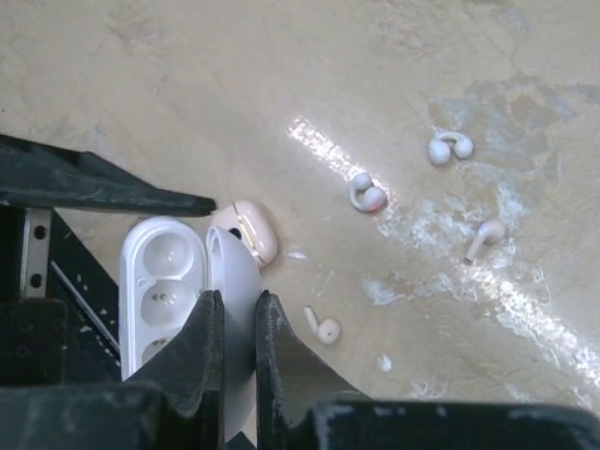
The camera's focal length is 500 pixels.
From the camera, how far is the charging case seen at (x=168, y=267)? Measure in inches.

Depth: 6.0 inches.

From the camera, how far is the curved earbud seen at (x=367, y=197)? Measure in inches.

Depth: 13.5 inches.

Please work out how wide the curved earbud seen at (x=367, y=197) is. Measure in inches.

My estimate is 1.1 inches.

